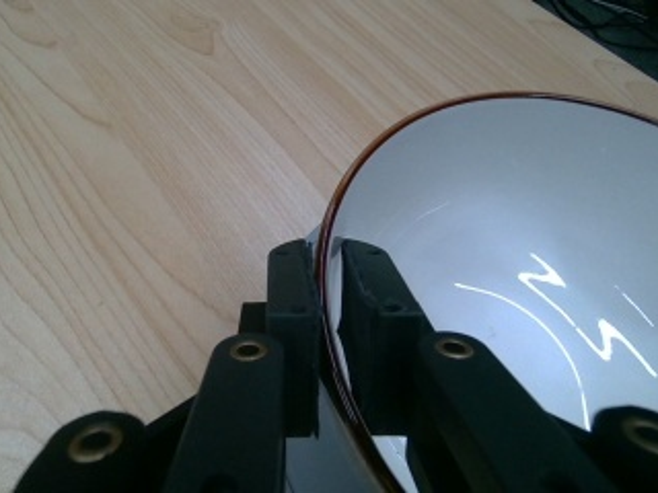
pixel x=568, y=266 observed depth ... 15.8 centimeters
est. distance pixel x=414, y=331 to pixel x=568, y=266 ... 10.6 centimeters
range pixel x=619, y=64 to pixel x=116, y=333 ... 28.2 centimeters
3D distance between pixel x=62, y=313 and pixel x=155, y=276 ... 3.3 centimeters
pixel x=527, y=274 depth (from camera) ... 16.6 centimeters
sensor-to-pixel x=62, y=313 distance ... 14.4 centimeters
